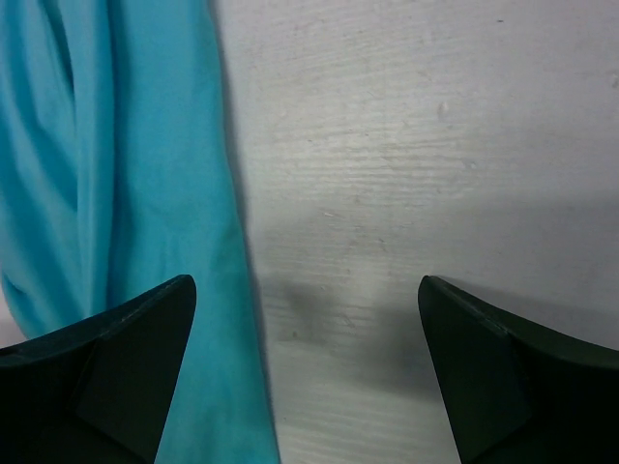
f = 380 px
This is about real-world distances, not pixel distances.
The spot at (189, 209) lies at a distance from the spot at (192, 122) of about 4 cm.
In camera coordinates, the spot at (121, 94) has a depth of 19 cm.
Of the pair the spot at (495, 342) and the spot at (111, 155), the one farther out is the spot at (111, 155).
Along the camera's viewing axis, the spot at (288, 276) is 17 cm out.
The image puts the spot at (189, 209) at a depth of 18 cm.
